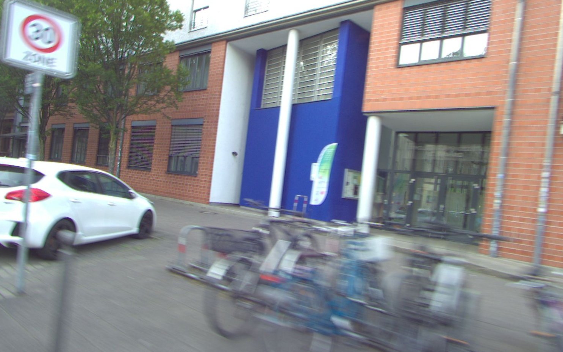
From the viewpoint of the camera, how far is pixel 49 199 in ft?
17.8

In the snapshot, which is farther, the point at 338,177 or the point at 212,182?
the point at 212,182

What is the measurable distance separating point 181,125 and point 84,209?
1188cm

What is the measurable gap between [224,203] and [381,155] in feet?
23.1

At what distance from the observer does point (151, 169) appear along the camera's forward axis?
61.1ft

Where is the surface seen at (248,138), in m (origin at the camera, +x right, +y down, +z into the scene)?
(-1.49, -1.61, 16.54)

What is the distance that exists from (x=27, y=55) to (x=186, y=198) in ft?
43.6

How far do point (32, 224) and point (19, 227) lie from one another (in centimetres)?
21

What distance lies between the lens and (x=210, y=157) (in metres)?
16.0

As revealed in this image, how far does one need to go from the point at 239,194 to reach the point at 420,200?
7.94 m

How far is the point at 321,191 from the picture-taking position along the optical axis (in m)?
11.9

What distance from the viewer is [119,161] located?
20.3 meters

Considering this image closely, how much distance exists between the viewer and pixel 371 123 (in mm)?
11927

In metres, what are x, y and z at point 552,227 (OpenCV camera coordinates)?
(6.23, 1.15, 8.84)

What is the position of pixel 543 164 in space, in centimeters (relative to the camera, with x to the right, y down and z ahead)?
(612, -24, 906)

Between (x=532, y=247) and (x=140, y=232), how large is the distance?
358 inches

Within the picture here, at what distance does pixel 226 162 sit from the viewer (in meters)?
16.7

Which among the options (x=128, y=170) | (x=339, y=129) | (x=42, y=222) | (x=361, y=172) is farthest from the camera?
(x=128, y=170)

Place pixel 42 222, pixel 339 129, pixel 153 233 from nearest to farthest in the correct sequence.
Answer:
pixel 42 222
pixel 153 233
pixel 339 129

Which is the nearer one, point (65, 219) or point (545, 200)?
point (65, 219)

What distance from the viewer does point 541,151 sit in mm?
9125

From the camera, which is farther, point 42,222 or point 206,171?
point 206,171

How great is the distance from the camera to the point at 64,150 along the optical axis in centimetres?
2504
